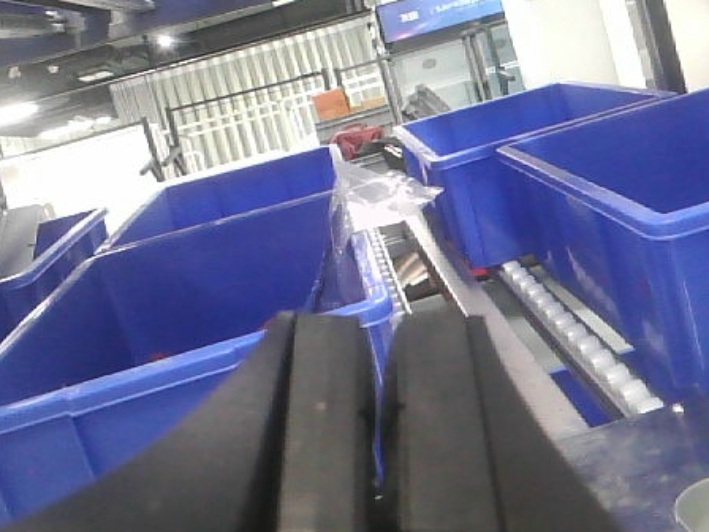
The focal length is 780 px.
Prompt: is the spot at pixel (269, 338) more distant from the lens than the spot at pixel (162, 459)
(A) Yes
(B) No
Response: A

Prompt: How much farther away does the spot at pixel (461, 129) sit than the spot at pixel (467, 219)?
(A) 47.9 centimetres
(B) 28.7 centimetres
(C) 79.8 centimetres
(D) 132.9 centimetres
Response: A

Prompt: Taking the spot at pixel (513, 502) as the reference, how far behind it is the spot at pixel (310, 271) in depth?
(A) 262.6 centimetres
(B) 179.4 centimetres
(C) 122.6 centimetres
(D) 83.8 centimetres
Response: C

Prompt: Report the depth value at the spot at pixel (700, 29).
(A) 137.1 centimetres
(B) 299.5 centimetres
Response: A

